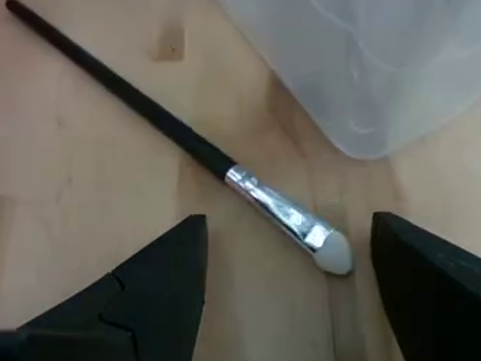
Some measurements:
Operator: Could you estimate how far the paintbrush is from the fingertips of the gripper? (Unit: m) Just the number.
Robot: 0.006
